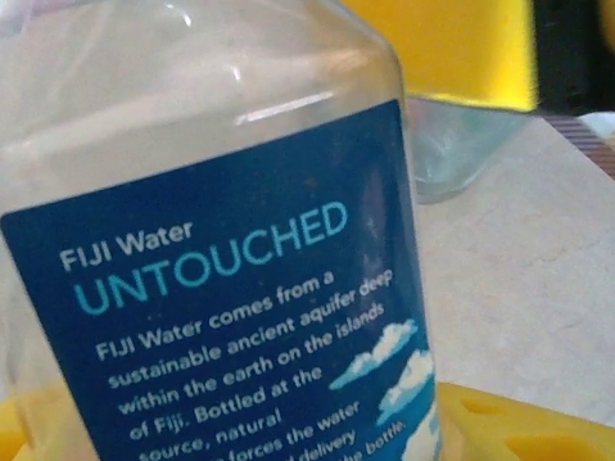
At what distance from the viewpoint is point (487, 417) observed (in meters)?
0.08

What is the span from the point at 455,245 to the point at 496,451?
0.46 metres

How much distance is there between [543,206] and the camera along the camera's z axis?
0.58 metres

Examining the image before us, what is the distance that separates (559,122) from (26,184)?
81.1 centimetres

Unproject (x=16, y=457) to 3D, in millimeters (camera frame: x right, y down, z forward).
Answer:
(-37, 29, 62)

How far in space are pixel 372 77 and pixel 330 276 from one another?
0.02m

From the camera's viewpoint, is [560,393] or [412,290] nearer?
[412,290]

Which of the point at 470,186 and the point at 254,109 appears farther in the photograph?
the point at 470,186

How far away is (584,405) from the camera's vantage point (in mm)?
451

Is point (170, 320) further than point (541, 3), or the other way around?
point (541, 3)

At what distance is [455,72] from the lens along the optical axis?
0.392 feet

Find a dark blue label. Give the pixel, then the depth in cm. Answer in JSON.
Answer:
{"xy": [236, 329], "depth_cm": 4.9}

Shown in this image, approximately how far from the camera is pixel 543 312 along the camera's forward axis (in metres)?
0.50

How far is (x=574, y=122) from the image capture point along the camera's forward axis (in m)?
0.73

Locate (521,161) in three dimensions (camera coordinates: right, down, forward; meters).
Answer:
(0.254, -0.083, 0.619)

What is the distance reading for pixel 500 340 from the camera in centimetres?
46.4

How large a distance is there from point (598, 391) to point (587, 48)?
422 mm

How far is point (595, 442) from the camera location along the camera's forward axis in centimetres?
7.1
